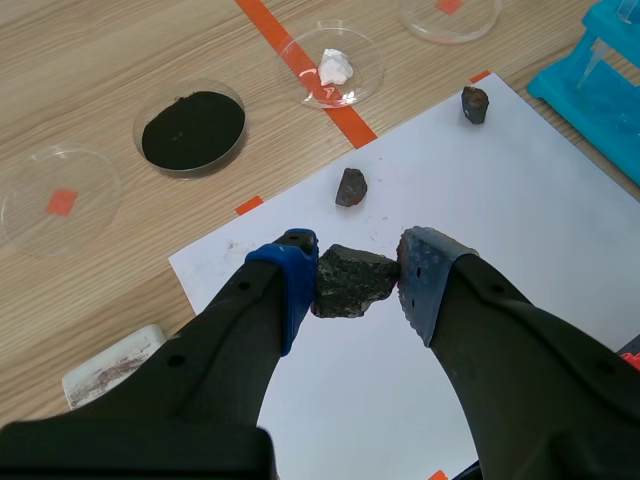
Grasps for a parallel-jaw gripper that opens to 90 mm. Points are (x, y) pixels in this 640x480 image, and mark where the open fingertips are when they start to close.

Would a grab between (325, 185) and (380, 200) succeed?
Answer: Yes

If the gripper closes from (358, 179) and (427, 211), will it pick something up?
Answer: No

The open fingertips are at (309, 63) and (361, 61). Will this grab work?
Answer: Yes

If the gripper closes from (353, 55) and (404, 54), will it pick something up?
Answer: No

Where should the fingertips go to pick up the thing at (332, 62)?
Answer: [[306, 73], [364, 71]]

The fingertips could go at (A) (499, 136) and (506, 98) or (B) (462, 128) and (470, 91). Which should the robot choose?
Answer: B

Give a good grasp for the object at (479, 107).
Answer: [[443, 101], [498, 120]]

